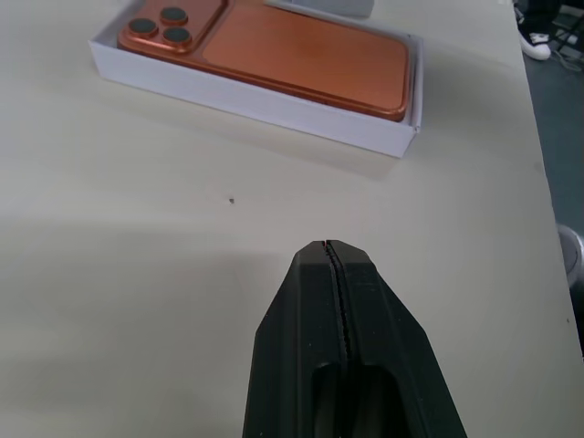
Prompt: Determine whether the spot at (370,276) is positioned farther from the camera than the spot at (267,76).
a. Yes
b. No
Response: b

Prompt: how far away is the spot at (183,65) from the white box at pixel (274,96)
a. 3.4 centimetres
b. 11.1 centimetres
c. 7.4 centimetres
d. 5.0 centimetres
Response: d

Prompt: Camera distance of the white box at pixel (274,96)?
a. 12.2 centimetres
b. 18.2 centimetres
Response: b

